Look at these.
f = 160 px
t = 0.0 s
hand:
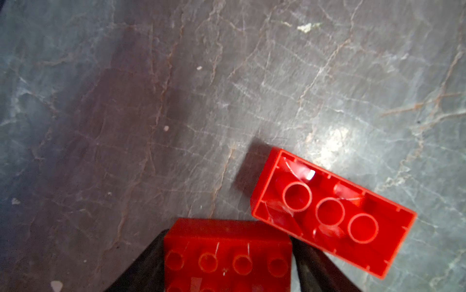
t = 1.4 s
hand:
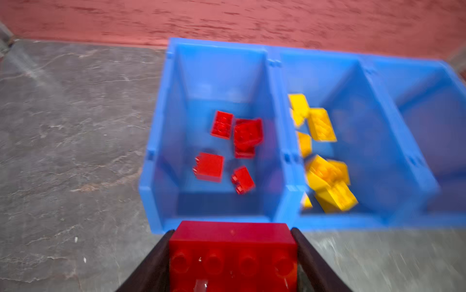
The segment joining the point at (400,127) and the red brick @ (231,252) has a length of 26.5 centimetres.
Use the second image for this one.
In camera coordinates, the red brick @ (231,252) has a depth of 7.9 centimetres.
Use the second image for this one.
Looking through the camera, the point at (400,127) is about 21.2 centimetres away.
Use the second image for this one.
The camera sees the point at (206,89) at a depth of 30.3 centimetres.
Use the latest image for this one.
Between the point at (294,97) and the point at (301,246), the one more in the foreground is the point at (301,246).
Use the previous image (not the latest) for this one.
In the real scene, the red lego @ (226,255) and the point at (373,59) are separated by 12.3 centimetres, point to point.
